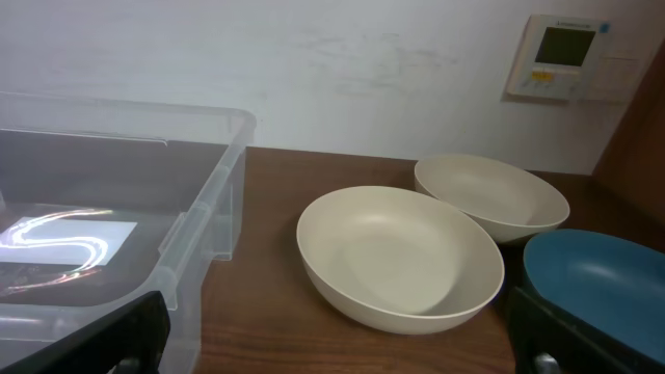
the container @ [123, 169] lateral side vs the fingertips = left
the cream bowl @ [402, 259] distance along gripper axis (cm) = 23.5
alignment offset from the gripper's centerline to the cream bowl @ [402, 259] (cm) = 7.9 to the right, 15.8 down
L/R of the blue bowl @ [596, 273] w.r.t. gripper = right
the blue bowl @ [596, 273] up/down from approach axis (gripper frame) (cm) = 16.9 down
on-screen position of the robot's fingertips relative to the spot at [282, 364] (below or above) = above
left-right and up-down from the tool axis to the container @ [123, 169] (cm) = 23.5 to the left, 6.9 down
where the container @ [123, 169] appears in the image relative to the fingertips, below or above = above
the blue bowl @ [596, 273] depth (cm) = 36.7
